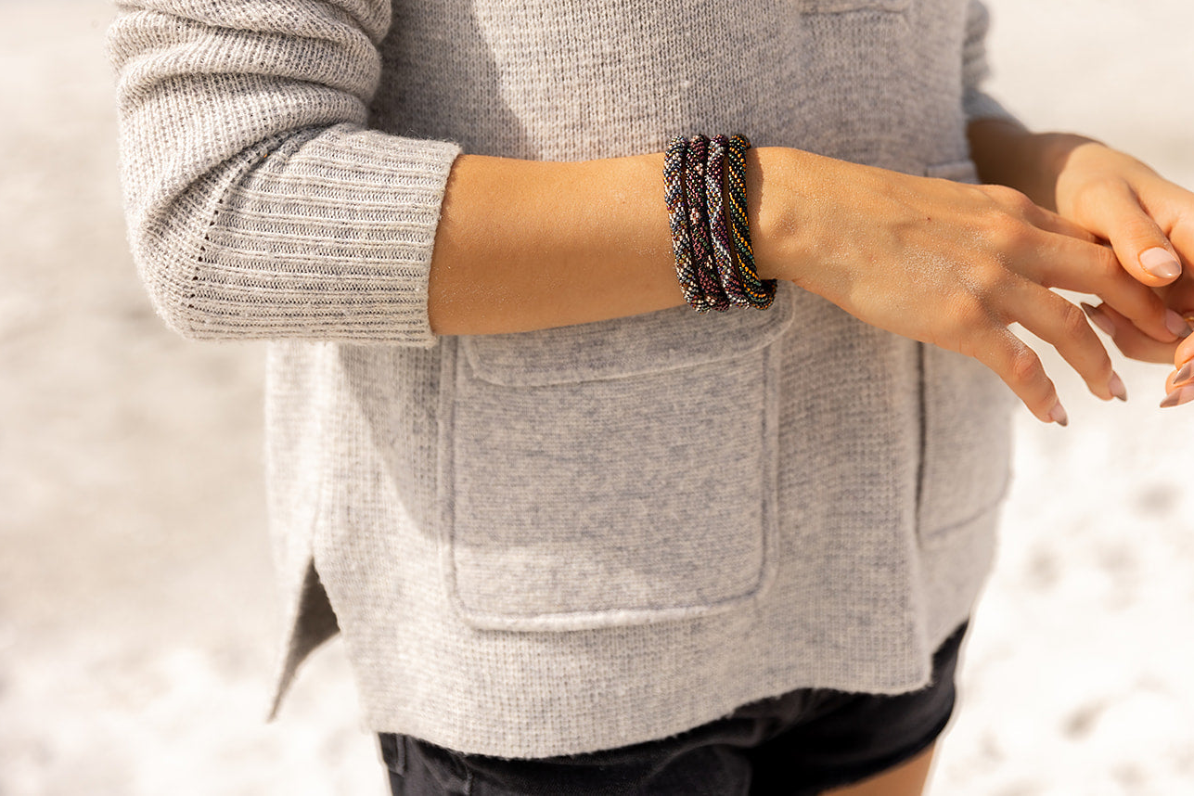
Operator: What's your best estimate of how long the beaded bracelet @ (x=713, y=224) is? Reply in plain English.
Robot: The longest measurement of the beaded bracelet @ (x=713, y=224) is around 0.067 metres.
Operator: Let me know the depth of the beaded bracelet @ (x=713, y=224). Reply in plain English.
Robot: From the viewpoint of this photo, the beaded bracelet @ (x=713, y=224) is 0.592 metres away.
